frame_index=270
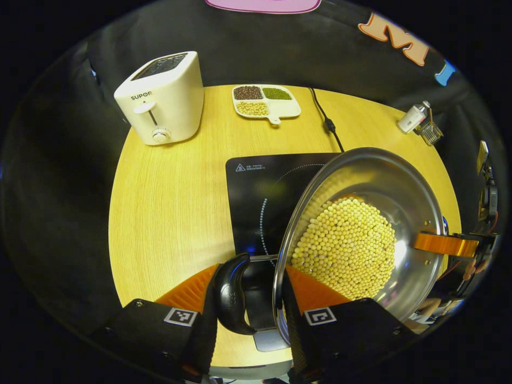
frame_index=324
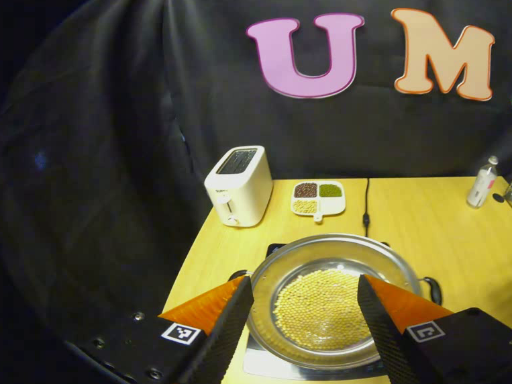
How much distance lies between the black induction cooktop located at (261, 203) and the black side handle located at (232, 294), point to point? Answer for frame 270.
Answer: 0.139 m
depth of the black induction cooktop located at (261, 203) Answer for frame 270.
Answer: 0.222 m
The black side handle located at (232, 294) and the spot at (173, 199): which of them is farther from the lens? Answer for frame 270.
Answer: the spot at (173, 199)
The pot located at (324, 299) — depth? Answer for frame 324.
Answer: 0.317 m
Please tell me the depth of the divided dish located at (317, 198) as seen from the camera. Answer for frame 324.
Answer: 0.596 m
